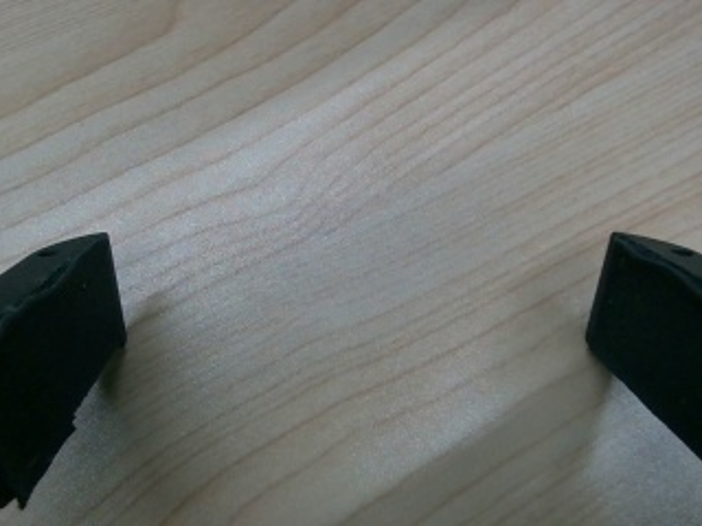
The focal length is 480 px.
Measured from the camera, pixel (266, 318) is 98 mm away.
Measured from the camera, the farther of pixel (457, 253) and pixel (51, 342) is pixel (457, 253).
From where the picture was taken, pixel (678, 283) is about 70 mm away.
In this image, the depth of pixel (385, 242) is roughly 107 mm.
